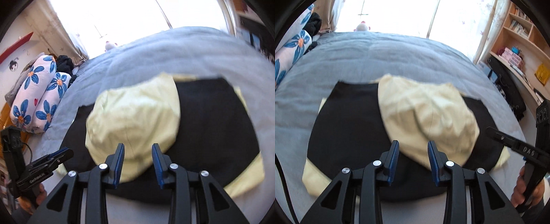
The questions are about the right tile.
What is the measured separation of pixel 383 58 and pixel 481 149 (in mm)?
490

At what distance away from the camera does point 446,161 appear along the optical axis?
82 millimetres

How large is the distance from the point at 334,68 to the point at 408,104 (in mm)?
337

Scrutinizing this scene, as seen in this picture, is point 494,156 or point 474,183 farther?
point 494,156

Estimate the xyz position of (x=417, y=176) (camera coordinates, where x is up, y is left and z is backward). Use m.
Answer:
(-0.104, -0.011, -0.164)

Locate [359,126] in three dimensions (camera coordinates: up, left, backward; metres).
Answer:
(-0.020, 0.103, -0.189)

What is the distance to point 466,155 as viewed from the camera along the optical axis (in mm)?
187

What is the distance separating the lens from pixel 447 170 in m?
0.07

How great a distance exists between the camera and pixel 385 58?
0.40 m

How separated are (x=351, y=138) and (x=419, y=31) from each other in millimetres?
1165

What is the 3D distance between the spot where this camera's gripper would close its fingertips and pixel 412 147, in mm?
44

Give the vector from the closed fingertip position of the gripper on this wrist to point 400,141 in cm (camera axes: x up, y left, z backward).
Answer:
(-0.7, 1.9, -4.4)

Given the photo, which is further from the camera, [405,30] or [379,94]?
[405,30]

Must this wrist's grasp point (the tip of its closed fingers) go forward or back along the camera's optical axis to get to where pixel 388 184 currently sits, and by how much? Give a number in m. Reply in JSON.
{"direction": "back", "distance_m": 0.066}

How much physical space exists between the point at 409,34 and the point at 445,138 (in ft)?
3.75

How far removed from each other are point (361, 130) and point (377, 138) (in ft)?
0.12

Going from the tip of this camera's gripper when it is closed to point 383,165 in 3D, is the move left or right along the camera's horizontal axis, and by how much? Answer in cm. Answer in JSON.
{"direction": "left", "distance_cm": 2.2}

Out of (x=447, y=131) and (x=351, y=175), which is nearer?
(x=351, y=175)

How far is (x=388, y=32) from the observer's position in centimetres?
82.0

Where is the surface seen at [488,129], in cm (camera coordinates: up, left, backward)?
(-2.3, -13.4, -15.0)

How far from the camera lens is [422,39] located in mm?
814

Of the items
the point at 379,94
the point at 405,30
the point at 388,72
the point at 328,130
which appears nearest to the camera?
the point at 328,130

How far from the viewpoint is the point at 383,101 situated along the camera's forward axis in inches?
8.36

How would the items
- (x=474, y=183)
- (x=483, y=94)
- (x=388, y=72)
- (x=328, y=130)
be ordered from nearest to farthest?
(x=474, y=183) < (x=328, y=130) < (x=388, y=72) < (x=483, y=94)

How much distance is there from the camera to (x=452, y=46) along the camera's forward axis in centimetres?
101.0

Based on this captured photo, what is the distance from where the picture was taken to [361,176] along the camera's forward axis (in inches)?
2.52

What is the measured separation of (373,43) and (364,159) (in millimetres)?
607
